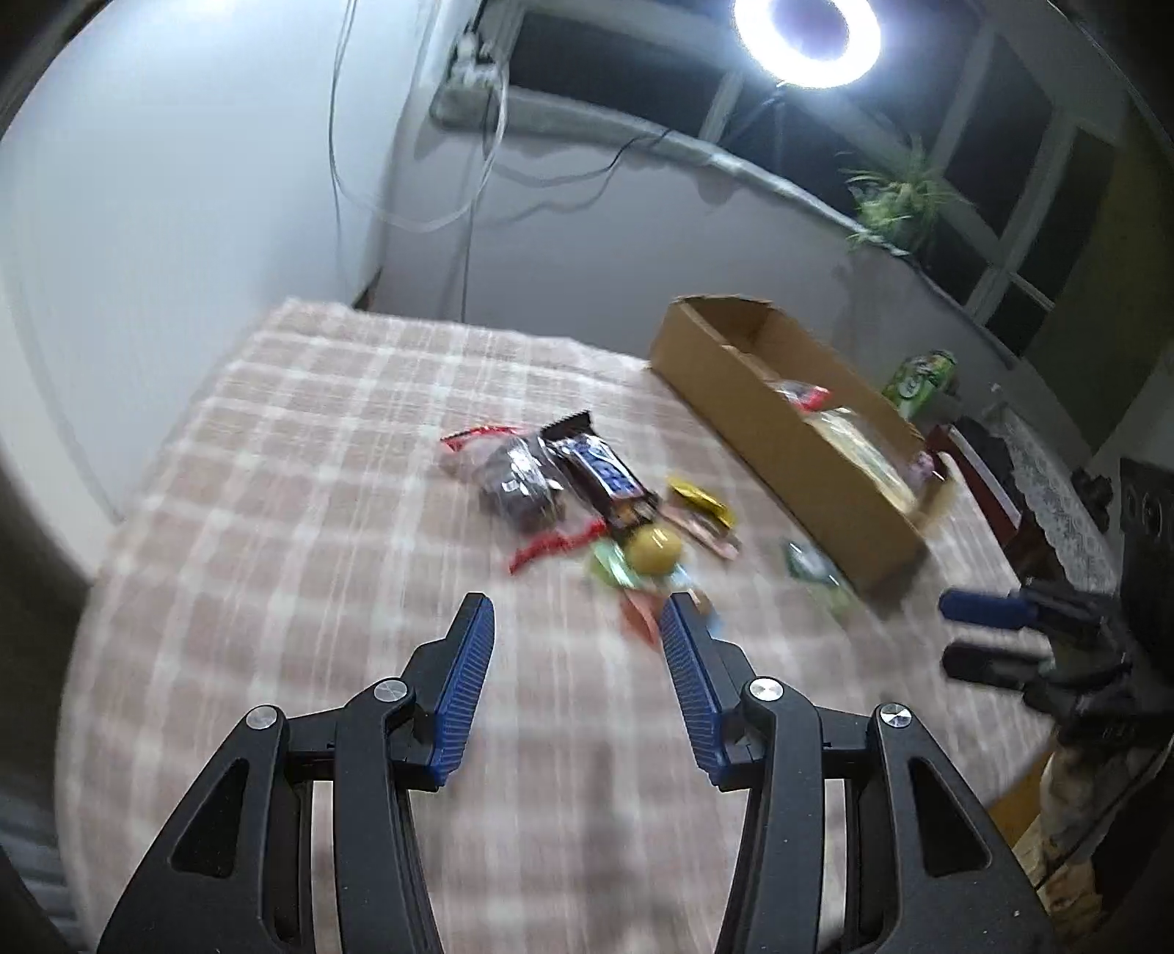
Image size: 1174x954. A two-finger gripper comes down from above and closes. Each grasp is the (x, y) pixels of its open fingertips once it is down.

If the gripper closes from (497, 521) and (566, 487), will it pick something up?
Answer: Yes

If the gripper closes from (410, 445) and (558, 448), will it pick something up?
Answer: No

